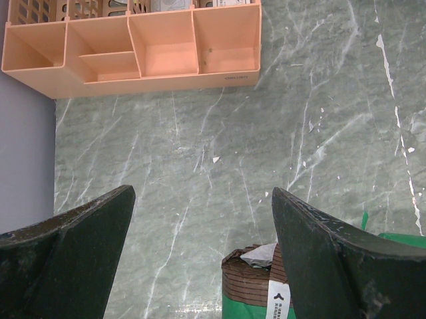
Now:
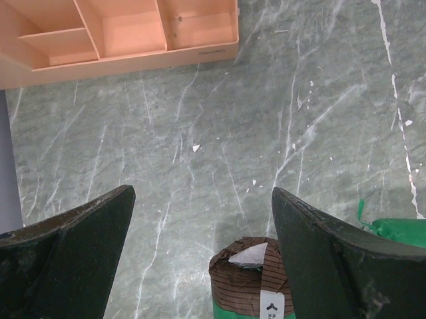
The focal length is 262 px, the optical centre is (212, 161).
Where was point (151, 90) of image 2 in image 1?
[180, 107]
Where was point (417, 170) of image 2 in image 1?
[419, 194]
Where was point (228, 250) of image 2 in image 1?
[240, 250]
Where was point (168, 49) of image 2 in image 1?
[199, 73]
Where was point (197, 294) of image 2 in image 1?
[206, 297]
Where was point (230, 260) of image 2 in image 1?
[242, 256]
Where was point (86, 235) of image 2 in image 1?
on the gripper
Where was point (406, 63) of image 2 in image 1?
[407, 97]
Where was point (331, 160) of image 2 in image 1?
[339, 179]
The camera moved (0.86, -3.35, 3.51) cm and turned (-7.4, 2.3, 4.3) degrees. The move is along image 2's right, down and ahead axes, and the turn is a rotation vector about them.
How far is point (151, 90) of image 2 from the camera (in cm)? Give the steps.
In image 1: (180, 107)
Lens distortion: small
Corrected for the turn = (180, 107) rotated by (7.4, -2.3, -4.3) degrees = (162, 73)
Shift in y = 73 − 90 = -17 px
Pixels from centre = 73 − 161 = -88 px
Depth = (focal length × move down − pixels from centre × move ahead) ÷ shift = (262 × (-3.35) − (-88) × 3.51) ÷ (-17) = (-877.7 − (-308.88)) ÷ (-17) = -568.82 ÷ (-17) = 33.5 cm
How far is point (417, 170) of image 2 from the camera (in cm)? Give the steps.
In image 1: (419, 194)
Lens distortion: small
Corrected for the turn = (419, 194) rotated by (7.4, -2.3, -4.3) degrees = (402, 145)
Shift in y = 145 − 170 = -25 px
Pixels from centre = 145 − 161 = -16 px
Depth = (focal length × move down − pixels from centre × move ahead) ÷ shift = (262 × (-3.35) − (-16) × 3.51) ÷ (-25) = (-877.7 − (-56.16)) ÷ (-25) = -821.54 ÷ (-25) = 32.9 cm
